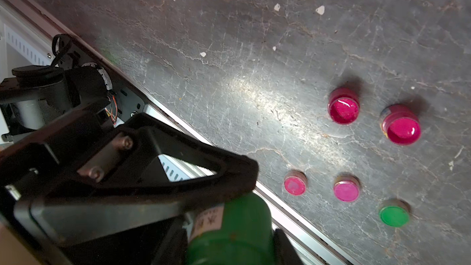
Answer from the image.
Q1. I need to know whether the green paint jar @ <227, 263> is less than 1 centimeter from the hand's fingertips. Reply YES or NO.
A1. NO

